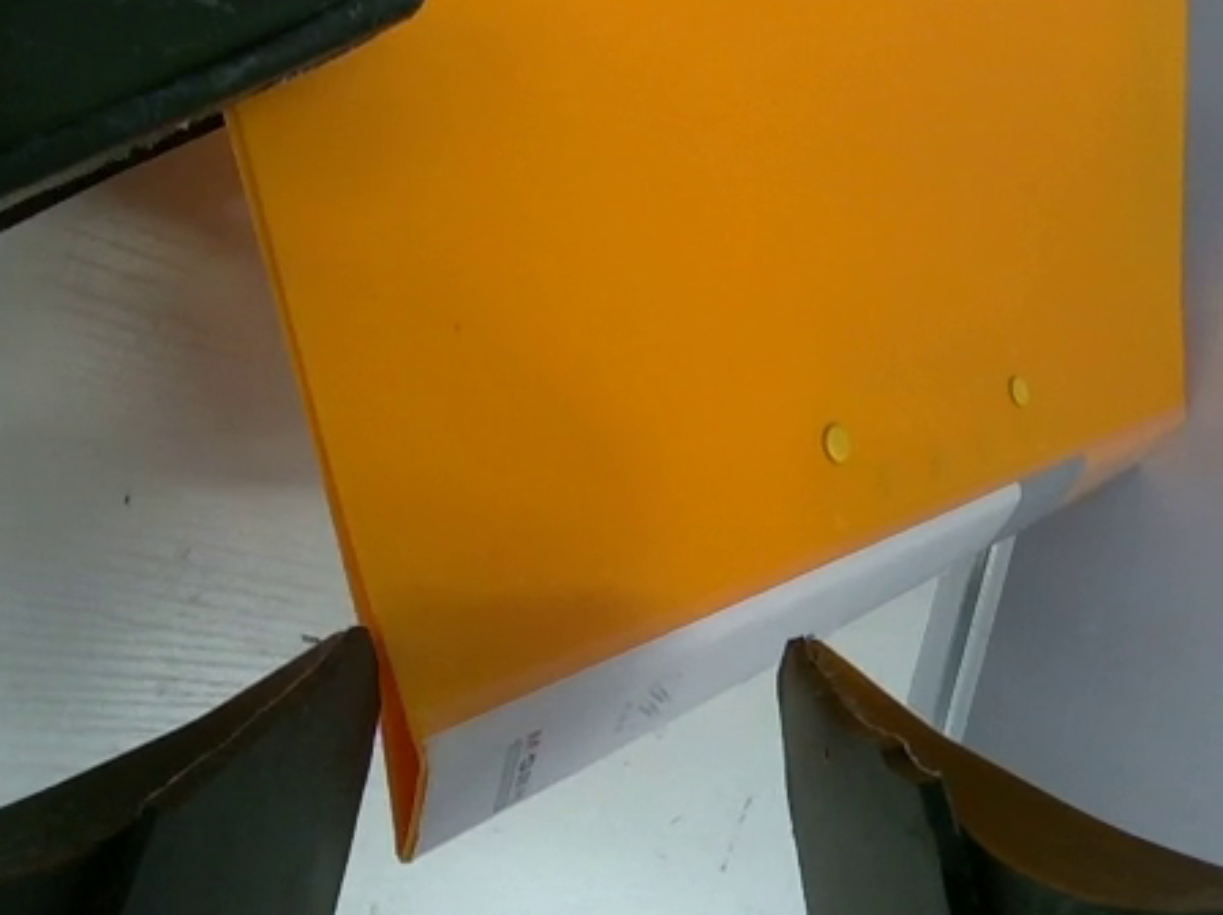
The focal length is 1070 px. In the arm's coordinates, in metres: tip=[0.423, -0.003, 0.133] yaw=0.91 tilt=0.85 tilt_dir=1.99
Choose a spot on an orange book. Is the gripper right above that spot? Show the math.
Orange book: at (723, 260)
Spot straight below the gripper: (517, 625)
Offset right in the image: about 0.048 m
Offset up in the image: about 0.060 m
Image right, in the arm's axes = (cos(yaw), sin(yaw)) = (cos(0.91), sin(0.91)) = (0.614, 0.790)
Image up, in the arm's axes = (-sin(yaw), cos(yaw)) = (-0.790, 0.614)
Move = offset right * image right + offset up * image up = 0.048 * (0.614, 0.790) + 0.060 * (-0.790, 0.614) = (-0.018, 0.075) m
Target = tip + move = (0.423, -0.003) + (-0.018, 0.075) = (0.405, 0.072) m
Distance to move = sqrt((-0.018)^2 + 0.075^2) = 0.077 m
Lined up (within 0.02 m)? 0.077 >= 0.02, so no
